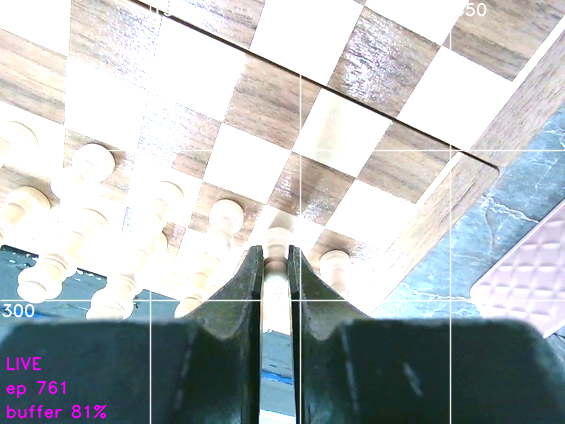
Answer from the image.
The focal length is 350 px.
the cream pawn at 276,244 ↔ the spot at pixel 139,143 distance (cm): 7.5
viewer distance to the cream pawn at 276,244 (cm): 16.2
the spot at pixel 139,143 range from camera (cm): 14.6
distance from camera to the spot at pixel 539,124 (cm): 13.2
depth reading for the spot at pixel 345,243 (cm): 17.1
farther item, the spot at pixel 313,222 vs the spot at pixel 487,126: spot at pixel 313,222
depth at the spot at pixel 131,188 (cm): 16.0
